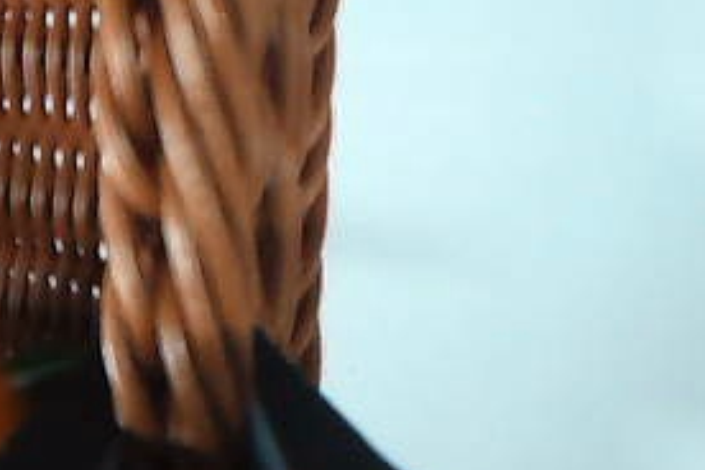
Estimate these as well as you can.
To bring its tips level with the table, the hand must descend 205 millimeters.
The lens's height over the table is 310 millimeters.
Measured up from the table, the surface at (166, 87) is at 231 millimeters.
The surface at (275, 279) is 201 millimeters above the table.
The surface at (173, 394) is 221 millimeters above the table.
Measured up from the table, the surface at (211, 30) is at 231 millimeters.
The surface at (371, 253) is 0 millimeters above the table.
